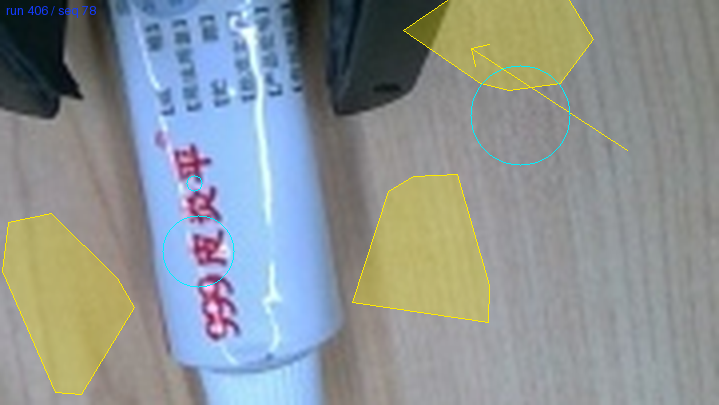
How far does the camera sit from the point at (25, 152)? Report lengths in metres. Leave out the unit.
0.110
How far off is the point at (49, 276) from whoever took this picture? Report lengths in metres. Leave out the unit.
0.114
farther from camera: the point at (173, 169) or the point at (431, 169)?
point at (431, 169)
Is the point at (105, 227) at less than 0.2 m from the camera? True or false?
True.
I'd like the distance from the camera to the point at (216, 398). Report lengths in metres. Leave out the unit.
0.107
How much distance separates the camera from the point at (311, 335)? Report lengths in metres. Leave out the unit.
0.103
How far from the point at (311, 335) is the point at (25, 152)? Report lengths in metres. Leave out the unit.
0.044
